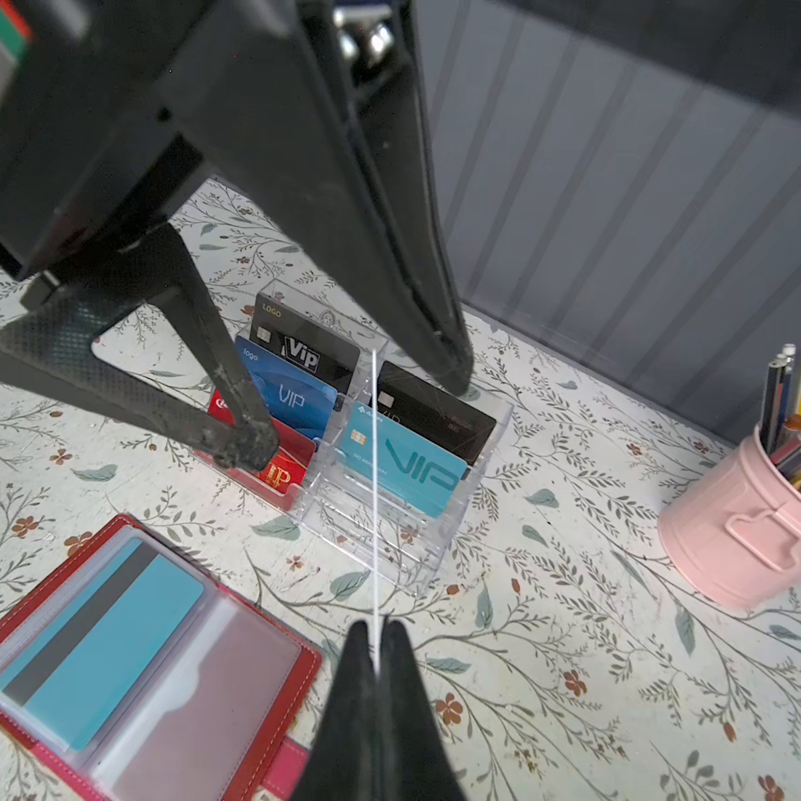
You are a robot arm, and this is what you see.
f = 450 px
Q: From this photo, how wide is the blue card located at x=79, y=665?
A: 5.4 centimetres.
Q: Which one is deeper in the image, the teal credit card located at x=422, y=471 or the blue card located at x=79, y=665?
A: The teal credit card.
